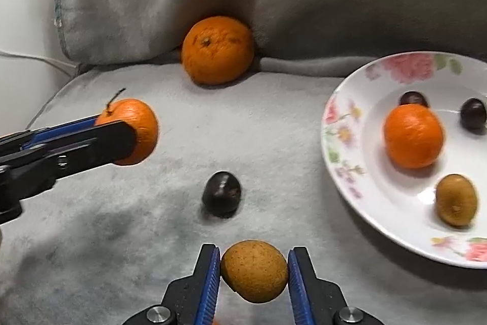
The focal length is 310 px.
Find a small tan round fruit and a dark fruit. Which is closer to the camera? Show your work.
Small tan round fruit: pixel (254, 271), depth ~ 11.1 cm
Dark fruit: pixel (221, 194), depth ~ 19.4 cm
Compare the depths: 11.1 < 19.4
Closer to the camera: small tan round fruit
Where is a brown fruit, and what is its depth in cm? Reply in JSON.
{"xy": [456, 200], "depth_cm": 13.8}
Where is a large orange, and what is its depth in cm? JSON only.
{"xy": [218, 49], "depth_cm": 26.9}
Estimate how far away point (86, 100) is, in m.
0.367
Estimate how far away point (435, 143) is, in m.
0.160
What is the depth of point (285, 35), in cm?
27.3
